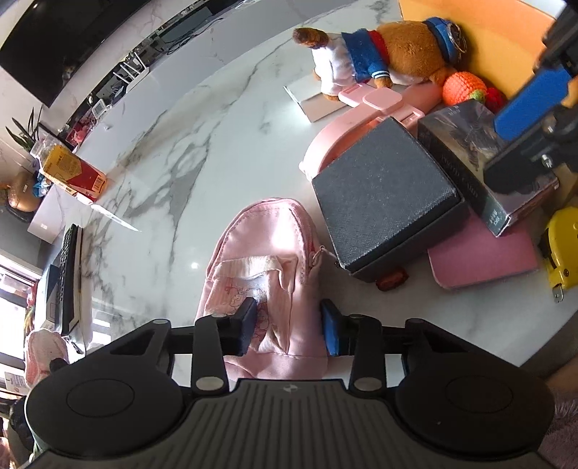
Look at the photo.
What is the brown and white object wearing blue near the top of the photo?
It is a plush toy animal.

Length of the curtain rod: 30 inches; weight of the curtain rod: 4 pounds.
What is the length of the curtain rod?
The length of the curtain rod is 30 inches.

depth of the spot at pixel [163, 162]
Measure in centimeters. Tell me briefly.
35.1cm or so.

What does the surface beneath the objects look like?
The surface is pale and smooth, with a grey-veined, marble-like pattern.

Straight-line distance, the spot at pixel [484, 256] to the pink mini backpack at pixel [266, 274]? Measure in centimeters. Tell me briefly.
About 12.4cm apart.

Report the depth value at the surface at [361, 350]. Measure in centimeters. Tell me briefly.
I'd say 7.7cm.

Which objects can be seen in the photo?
The photo shows a small pink bag-like item, dark boxes, a plush toy, several other pink items, a yellow object and black gripper parts.

